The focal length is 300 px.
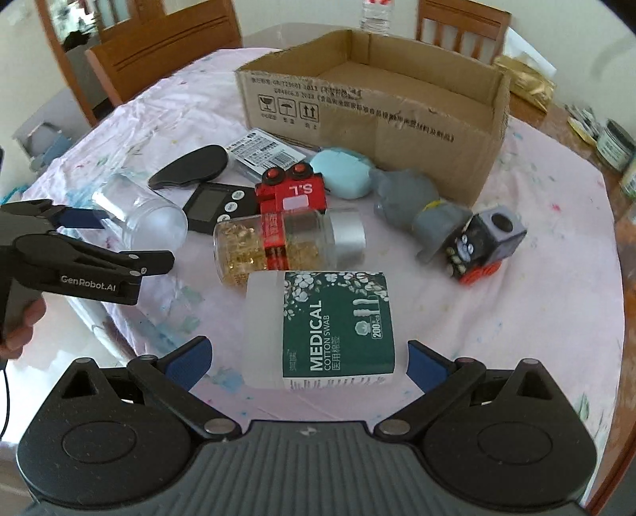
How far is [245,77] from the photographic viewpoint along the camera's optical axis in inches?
9.12

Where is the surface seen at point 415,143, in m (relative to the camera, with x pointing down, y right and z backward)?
(-0.101, 0.083, -0.205)

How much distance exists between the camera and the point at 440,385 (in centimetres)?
7.1

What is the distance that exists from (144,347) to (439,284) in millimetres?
209

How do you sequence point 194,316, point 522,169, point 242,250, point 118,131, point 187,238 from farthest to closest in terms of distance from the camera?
point 118,131 > point 522,169 > point 187,238 > point 194,316 > point 242,250

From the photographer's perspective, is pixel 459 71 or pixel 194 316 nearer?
pixel 194 316

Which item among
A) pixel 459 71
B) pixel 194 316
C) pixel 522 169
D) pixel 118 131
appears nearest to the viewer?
pixel 194 316

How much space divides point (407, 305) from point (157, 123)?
1.224ft

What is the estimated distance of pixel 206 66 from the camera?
0.43m

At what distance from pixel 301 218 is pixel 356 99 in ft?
0.37

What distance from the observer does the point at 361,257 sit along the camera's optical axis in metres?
0.18

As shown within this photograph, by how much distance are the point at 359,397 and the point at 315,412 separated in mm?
27

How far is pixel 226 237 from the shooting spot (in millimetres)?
173

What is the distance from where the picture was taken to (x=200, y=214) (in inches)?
8.97

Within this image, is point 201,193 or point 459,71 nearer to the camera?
point 201,193

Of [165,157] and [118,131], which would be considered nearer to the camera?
[165,157]

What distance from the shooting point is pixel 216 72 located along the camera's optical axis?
1.327 feet

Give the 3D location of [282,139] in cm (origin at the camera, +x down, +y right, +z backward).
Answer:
(-13.7, -2.8, -28.1)

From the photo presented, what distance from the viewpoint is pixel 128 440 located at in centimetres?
4.5

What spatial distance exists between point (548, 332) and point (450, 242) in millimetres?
111

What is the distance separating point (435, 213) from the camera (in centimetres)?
17.9

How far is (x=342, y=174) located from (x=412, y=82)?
0.26 metres

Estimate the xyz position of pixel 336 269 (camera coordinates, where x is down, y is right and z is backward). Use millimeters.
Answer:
(-2, 17, -180)
